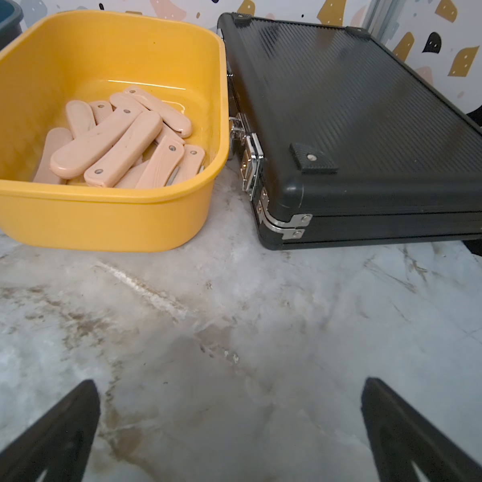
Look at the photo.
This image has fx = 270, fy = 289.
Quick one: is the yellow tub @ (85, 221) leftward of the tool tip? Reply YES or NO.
YES
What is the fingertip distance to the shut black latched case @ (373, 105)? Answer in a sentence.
The gap from the gripper tips to the shut black latched case @ (373, 105) is around 9.5 inches.
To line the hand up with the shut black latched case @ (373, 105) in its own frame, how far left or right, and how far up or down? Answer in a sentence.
Aligning the claw with the shut black latched case @ (373, 105) in the tool frame takes 4.7 inches to the right and 3.2 inches up.
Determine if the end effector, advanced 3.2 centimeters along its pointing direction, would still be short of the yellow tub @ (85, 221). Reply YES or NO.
YES
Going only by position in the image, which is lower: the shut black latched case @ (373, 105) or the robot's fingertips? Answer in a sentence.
In the image, the robot's fingertips appear lower than the shut black latched case @ (373, 105).
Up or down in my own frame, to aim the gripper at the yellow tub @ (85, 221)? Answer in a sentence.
In the end effector's frame, pointing straight at the yellow tub @ (85, 221) requires the gripper to move up.
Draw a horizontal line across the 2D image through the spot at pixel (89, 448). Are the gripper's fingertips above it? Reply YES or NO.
YES.
